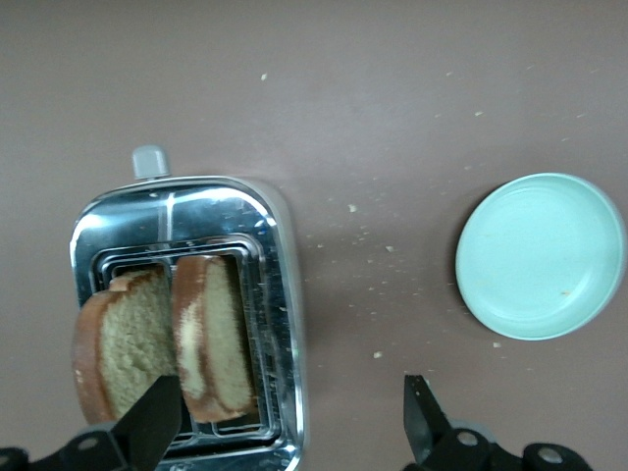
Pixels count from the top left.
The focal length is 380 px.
In the wrist view, how should the gripper be shifted to sit in line with the blue plate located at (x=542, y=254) in centimeters?
Answer: Move the gripper 28.3 cm to the right and 1.8 cm up.
In the wrist view, how should the gripper be shifted to sit in line with the slice located at (x=208, y=318) in centimeters?
Answer: Move the gripper 6.0 cm to the left and 0.4 cm up.
How much more must the gripper move forward for its fingers to be level with the slice located at (x=208, y=318) in centimeters?
Answer: Looks like 8.2 cm.
